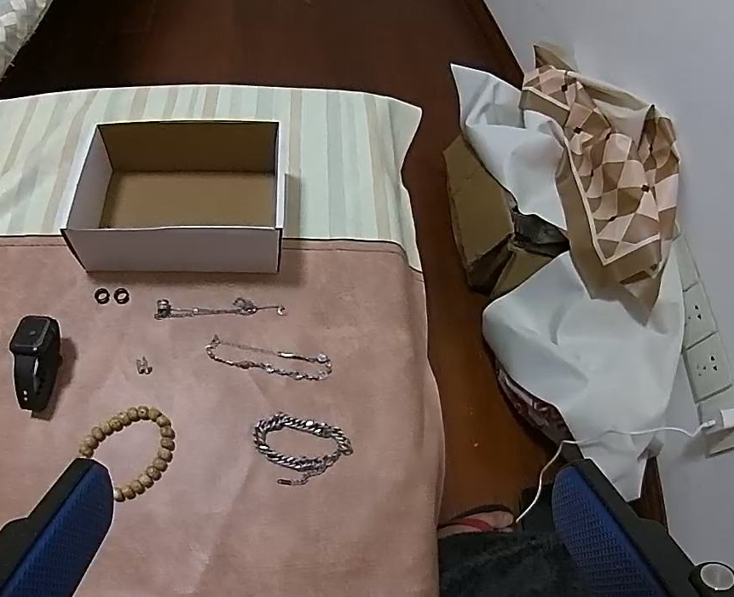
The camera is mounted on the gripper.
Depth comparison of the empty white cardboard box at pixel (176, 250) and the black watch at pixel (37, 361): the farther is the empty white cardboard box.
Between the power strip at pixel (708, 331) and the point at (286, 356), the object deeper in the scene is the power strip at pixel (708, 331).
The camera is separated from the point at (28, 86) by 1080 millimeters.
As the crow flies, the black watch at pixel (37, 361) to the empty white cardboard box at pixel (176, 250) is 146 millimeters.
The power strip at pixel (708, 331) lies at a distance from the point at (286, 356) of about 674 millimeters.
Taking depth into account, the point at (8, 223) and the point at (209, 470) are 321 millimeters apart.
